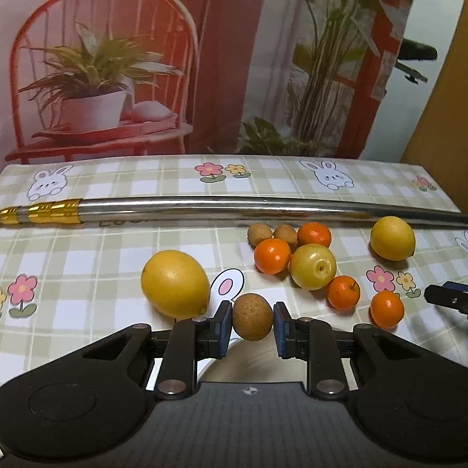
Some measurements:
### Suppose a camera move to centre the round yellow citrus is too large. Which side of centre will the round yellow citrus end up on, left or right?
Left.

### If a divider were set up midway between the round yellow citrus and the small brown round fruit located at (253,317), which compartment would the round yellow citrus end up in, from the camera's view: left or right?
Right.

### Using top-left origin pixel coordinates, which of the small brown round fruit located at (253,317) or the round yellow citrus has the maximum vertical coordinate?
The small brown round fruit.

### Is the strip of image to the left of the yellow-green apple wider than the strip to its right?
Yes.

